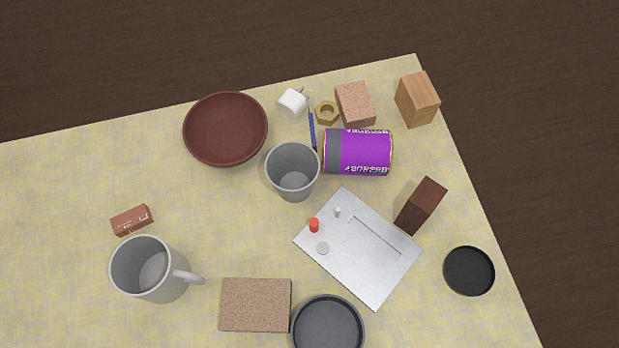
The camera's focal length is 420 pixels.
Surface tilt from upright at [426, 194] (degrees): 90°
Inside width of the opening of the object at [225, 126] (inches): 5.2 inches
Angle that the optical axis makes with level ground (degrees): 67°
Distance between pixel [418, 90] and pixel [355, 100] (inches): 4.1 inches
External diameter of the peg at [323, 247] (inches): 0.8 inches
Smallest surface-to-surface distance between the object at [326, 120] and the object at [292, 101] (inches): 0.7 inches
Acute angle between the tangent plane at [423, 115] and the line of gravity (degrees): 0°
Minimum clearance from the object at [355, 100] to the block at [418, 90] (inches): 2.0 inches
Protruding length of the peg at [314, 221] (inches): 1.4 inches
